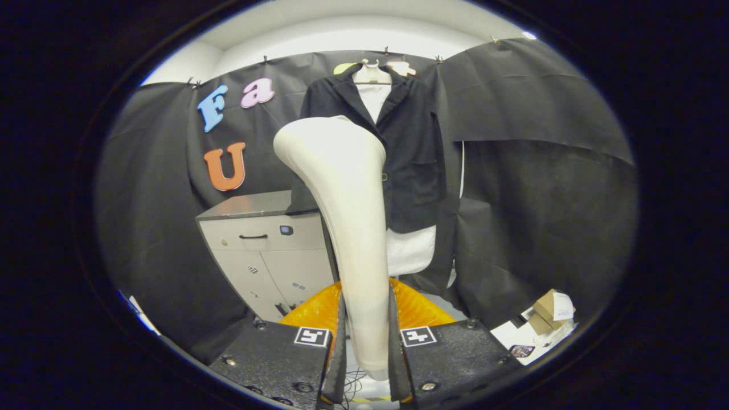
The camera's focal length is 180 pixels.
- What's the distance to the spot at pixel (357, 294) from the camera position?
[A] 10.1 cm [B] 4.7 cm
- [A] 10.1 cm
- Estimate how far from the lens the grey cabinet at pixel (267, 245) is.
[A] 55.1 cm [B] 223.7 cm [C] 111.1 cm
- [A] 55.1 cm
- depth from camera for the square black-and-white marker at pixel (311, 337)
[A] 24.8 cm [B] 2.6 cm [C] 11.8 cm [D] 5.6 cm
- [D] 5.6 cm
- What's the distance from my viewpoint to the spot at pixel (319, 104)?
[A] 88.7 cm [B] 45.4 cm [C] 338.1 cm [D] 173.2 cm
- [B] 45.4 cm
- Find the depth of the spot at pixel (469, 307).
[A] 410.7 cm [B] 100.8 cm [C] 203.4 cm [D] 829.4 cm
- [B] 100.8 cm
- Give the depth of the spot at pixel (324, 268) relative to the camera.
[A] 22.2 cm [B] 108.1 cm [C] 63.8 cm [D] 37.6 cm
- [C] 63.8 cm
- Taking 300 cm as the threshold, is the spot at pixel (454, 245) beyond it from the camera?
[A] No [B] Yes
- [A] No
